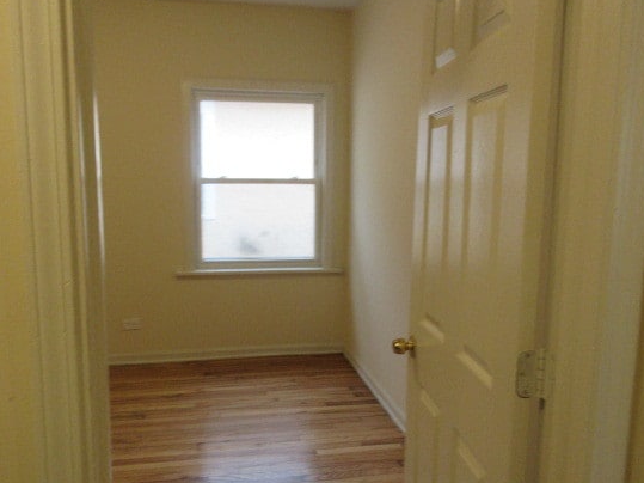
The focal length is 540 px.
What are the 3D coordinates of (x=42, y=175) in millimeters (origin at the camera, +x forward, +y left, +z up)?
(765, 401, 95)

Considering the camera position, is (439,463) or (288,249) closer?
(439,463)

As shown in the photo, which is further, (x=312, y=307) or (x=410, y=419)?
(x=312, y=307)

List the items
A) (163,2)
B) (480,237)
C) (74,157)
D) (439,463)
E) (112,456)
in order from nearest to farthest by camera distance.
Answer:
1. (74,157)
2. (480,237)
3. (439,463)
4. (112,456)
5. (163,2)

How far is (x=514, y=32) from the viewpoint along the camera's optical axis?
1012 millimetres

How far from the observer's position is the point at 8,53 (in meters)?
0.76

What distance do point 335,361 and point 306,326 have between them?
1.16 feet

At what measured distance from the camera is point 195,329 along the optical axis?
4.02m

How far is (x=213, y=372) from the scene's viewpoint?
3.80 meters

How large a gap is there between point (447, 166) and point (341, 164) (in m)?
2.75

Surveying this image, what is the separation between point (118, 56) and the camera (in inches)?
144

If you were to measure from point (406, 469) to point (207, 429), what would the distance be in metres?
1.60

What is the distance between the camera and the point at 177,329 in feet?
13.1

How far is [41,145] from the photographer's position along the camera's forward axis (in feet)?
2.49

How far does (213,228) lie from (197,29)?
4.61ft

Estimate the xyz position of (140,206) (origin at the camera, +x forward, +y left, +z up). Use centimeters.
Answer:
(382, 130, 25)

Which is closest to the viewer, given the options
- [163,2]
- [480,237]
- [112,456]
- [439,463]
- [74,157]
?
[74,157]

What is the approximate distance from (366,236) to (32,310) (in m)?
2.99

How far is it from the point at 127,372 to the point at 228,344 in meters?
0.75

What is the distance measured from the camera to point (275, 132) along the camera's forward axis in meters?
4.01

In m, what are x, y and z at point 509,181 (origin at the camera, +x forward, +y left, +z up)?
(1.03, -0.36, 0.12)

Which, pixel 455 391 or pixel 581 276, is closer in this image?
pixel 581 276

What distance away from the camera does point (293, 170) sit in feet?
13.3
